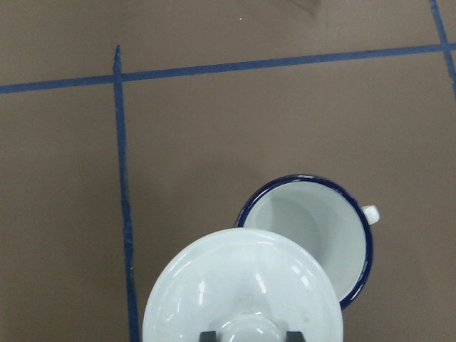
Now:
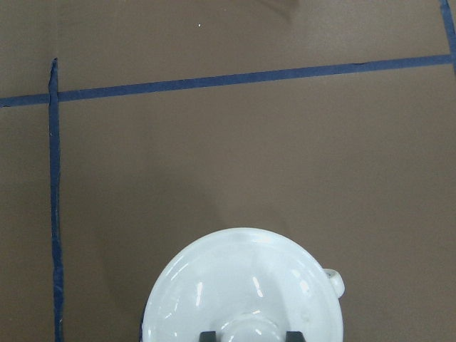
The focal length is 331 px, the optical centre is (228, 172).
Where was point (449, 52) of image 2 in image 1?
[439, 42]
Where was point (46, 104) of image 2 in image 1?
[111, 83]
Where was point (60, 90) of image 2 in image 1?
[123, 72]
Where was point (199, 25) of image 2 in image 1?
[240, 19]
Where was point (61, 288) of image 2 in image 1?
[131, 240]
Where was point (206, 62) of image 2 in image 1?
[247, 49]
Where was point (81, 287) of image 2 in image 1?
[149, 238]
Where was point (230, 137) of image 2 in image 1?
[270, 110]
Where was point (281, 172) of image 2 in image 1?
[314, 138]
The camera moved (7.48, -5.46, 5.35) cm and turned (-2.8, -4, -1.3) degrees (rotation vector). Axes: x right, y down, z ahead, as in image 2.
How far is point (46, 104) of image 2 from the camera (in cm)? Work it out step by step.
Match in image 1: (111, 83)
Lens distortion: small
With the camera's turn undone = (111, 83) rotated by (2.8, 4, 1.3) degrees = (137, 65)
Shift in x = 137 - 46 = 91 px
Pixels from centre = 137 - 228 = -91 px
Depth = (focal length * move right - pixels from centre * move ahead) / shift = (331 * 7.48 - (-91) * 5.35) / 91 = (2475.88 - (-486.85)) / 91 = 2962.73 / 91 = 32.6 cm
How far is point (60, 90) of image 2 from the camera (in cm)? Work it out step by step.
Match in image 1: (123, 72)
Lens distortion: small
With the camera's turn undone = (123, 72) rotated by (2.8, 4, 1.3) degrees = (149, 54)
Shift in x = 149 - 60 = 89 px
Pixels from centre = 149 - 228 = -79 px
Depth = (focal length * move right - pixels from centre * move ahead) / shift = (331 * 7.48 - (-79) * 5.35) / 89 = (2475.88 - (-422.65)) / 89 = 2898.53 / 89 = 32.6 cm
